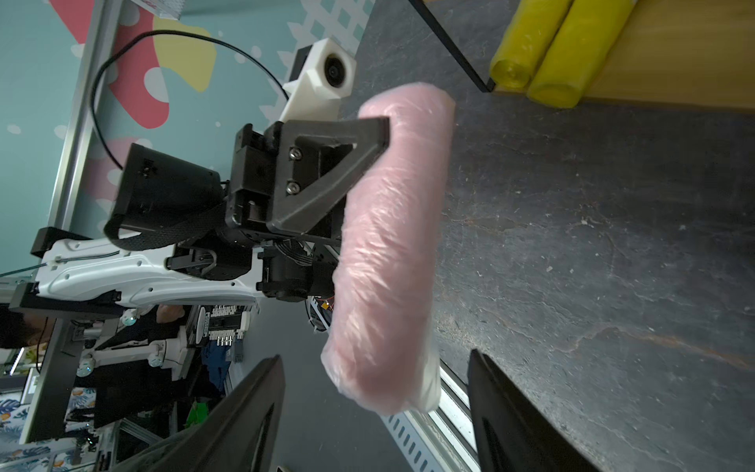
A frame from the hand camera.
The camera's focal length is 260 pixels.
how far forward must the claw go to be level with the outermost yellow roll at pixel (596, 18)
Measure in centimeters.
24.0 centimeters.

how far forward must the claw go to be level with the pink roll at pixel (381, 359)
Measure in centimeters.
1.2 centimeters.

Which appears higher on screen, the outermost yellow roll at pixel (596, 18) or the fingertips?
In the photo, the outermost yellow roll at pixel (596, 18) appears higher than the fingertips.

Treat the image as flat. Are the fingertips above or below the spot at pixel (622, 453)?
The fingertips appear above the spot at pixel (622, 453) in the image.

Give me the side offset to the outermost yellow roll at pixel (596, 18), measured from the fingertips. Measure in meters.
About 0.207 meters right.

